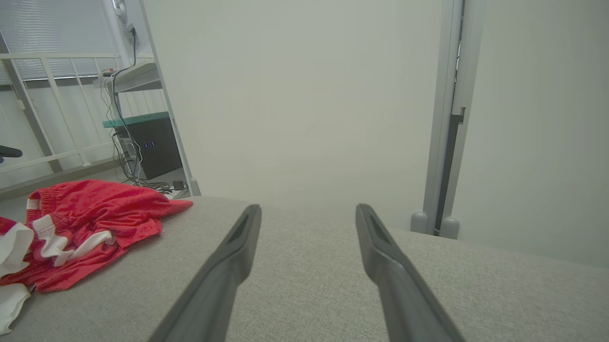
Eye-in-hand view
**Question:** Along the camera's viewing axis, how much farther is point x=446, y=149 than point x=559, y=294?
Options: 232 mm | 328 mm
**Answer:** 328 mm

